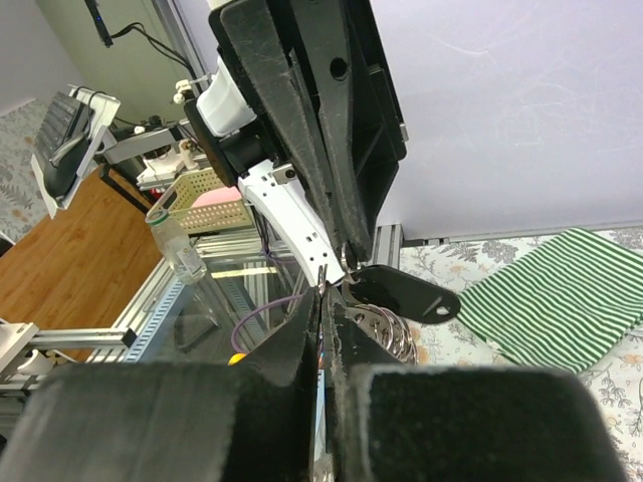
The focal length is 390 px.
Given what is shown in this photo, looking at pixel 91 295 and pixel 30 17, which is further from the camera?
pixel 30 17

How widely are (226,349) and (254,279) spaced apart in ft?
0.576

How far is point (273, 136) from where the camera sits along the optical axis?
219 mm

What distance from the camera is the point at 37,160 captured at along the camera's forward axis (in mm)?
772

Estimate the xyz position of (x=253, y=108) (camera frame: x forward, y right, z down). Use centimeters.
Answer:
(19.9, -3.6, -6.9)

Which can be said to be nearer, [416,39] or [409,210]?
[416,39]

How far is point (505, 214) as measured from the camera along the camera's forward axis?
762mm

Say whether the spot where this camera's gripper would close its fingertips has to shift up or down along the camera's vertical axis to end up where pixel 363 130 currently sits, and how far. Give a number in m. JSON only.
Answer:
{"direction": "up", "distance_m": 0.076}

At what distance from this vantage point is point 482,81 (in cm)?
61.8

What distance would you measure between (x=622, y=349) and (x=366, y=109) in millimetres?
513

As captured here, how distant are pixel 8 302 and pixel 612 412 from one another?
1.990 m

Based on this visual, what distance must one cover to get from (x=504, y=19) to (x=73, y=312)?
200.2 cm

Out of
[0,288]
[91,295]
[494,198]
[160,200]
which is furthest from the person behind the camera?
[91,295]

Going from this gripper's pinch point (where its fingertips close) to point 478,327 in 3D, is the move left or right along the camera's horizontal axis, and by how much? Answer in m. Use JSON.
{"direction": "right", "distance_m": 0.224}

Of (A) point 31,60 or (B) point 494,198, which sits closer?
(B) point 494,198

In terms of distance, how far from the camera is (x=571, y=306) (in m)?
0.553

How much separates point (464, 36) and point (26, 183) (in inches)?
83.00

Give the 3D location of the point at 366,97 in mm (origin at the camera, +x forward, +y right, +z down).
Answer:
(188, 20, -71)

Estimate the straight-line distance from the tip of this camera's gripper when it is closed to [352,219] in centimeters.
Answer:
3.2

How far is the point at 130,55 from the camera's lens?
2328 mm

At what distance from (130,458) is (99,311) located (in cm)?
221.4

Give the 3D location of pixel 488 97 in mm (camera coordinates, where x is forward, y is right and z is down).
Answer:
(631, 265, -239)

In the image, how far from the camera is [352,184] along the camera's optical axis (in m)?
0.157

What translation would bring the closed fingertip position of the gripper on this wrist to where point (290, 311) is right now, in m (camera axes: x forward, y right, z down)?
(0.556, -0.061, 0.100)

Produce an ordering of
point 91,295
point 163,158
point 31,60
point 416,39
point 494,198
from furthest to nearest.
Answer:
point 31,60 > point 91,295 > point 163,158 > point 494,198 > point 416,39

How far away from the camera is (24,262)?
1700 mm

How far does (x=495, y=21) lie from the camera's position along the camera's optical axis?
56.2cm
